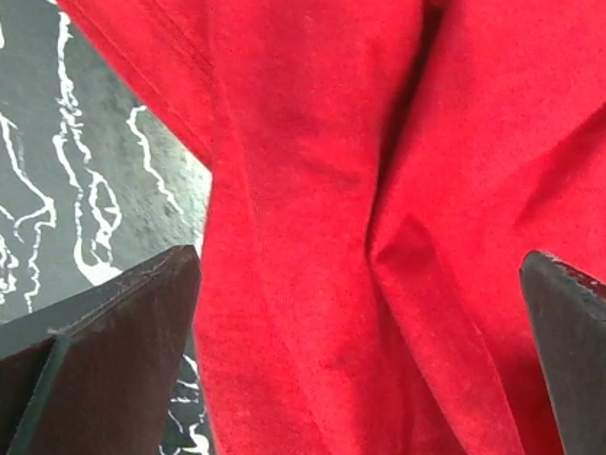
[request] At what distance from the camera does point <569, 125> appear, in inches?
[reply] 8.1
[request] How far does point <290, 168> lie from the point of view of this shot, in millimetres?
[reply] 201
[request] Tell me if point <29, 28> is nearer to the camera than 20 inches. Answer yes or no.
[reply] yes
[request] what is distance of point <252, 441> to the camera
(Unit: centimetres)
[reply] 22.8
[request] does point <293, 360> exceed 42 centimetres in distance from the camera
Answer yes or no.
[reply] no
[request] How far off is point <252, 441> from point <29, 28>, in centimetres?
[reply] 18.6
